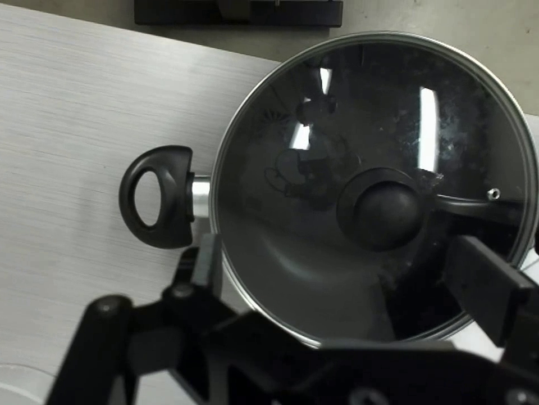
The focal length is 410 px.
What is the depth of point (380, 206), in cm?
27.2
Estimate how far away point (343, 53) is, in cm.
29.8
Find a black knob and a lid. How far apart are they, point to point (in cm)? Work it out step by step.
Black knob: pixel (388, 215), depth ≈ 27.1 cm
Lid: pixel (375, 163), depth ≈ 29.9 cm
Difference across the image ≈ 3.7 cm
Depth difference = 29.9 − 27.1 = 2.8 cm
Straight-line distance = √(difference across the image² + depth difference²) = √(3.7² + 2.8²) = 4.6 cm
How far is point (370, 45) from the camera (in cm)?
29.7
